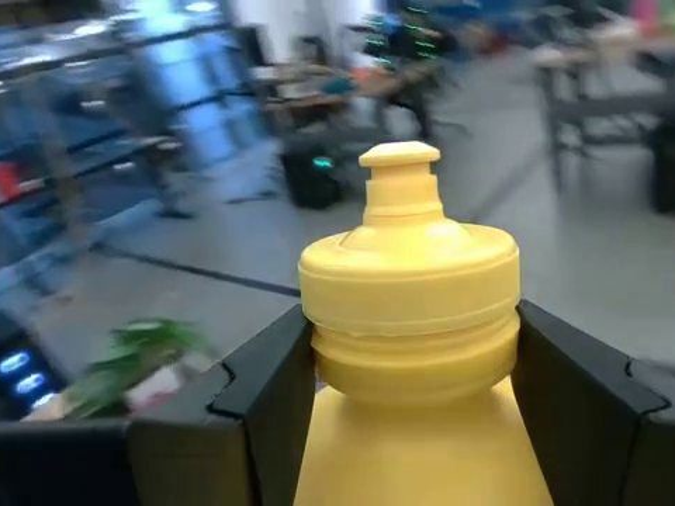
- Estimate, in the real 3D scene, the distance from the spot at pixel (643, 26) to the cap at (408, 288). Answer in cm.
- I get 286 cm.
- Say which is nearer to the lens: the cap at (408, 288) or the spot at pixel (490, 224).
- I'd say the cap at (408, 288).
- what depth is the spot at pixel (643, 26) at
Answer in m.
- About 2.18 m from the camera.
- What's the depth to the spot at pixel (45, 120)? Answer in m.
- Depth: 4.09 m.
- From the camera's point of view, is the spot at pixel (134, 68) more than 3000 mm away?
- Yes.
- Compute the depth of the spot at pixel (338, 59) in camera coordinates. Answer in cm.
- Estimated at 411 cm.
